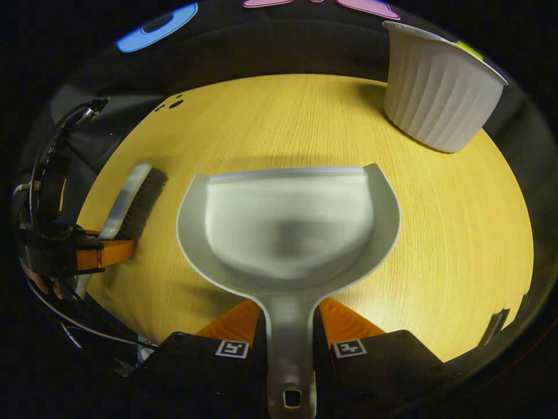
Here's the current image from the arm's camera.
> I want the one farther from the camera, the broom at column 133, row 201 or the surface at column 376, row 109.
surface at column 376, row 109
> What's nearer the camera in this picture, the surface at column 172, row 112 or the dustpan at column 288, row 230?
dustpan at column 288, row 230
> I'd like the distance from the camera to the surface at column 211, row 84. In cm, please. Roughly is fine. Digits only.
47
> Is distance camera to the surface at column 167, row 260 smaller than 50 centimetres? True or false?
True.
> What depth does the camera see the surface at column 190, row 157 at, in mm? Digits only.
280
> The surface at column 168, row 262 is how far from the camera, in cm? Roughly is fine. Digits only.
20
